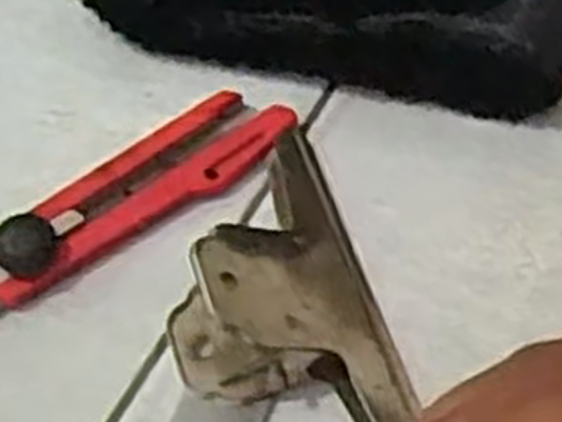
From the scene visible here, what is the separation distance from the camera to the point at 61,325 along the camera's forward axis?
16.68 inches

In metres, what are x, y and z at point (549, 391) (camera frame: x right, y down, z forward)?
(0.067, 0.045, 0.307)

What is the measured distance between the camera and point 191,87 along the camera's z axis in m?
0.474

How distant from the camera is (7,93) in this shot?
0.485 meters

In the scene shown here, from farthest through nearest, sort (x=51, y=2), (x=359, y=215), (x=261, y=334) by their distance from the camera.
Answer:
(x=51, y=2), (x=359, y=215), (x=261, y=334)

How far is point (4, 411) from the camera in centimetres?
41.0

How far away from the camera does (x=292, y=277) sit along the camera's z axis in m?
0.396

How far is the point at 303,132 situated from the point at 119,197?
72 millimetres

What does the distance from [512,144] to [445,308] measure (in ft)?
0.239

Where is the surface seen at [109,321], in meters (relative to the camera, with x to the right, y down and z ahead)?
(-0.058, 0.038, 0.424)

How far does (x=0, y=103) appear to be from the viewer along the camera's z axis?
1.577ft

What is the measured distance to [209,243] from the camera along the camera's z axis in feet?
1.282

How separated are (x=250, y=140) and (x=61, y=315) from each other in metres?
0.092

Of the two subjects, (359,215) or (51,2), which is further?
(51,2)

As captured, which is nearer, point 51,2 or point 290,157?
point 290,157

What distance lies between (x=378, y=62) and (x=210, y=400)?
14.2 cm

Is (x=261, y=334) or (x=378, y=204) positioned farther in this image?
(x=378, y=204)

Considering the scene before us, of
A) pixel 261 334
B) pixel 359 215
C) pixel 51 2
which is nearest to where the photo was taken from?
pixel 261 334

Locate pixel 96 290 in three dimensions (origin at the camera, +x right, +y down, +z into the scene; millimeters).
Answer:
(-64, 27, 429)

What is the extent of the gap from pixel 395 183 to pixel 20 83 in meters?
0.155

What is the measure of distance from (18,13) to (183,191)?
0.125 m

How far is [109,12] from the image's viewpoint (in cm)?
47.4

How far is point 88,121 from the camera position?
47.0cm
